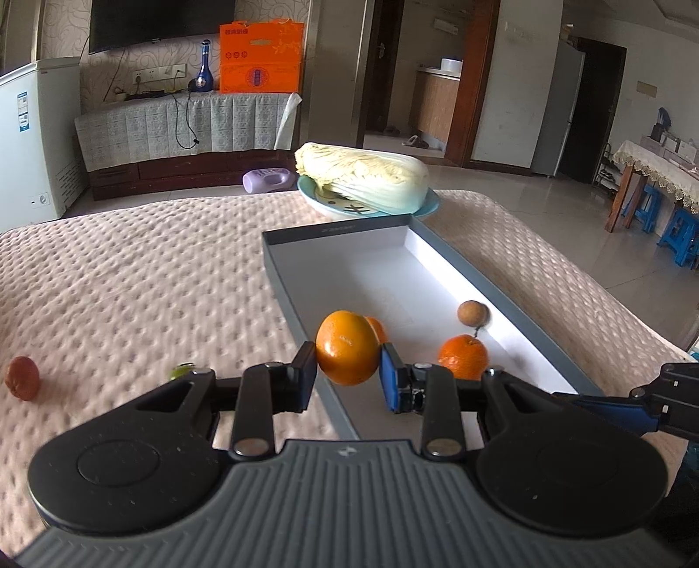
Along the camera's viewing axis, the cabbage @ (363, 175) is forty-one centimetres out.
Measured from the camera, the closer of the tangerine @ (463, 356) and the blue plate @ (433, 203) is the tangerine.
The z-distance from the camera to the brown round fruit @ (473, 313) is twenty-seven centimetres.
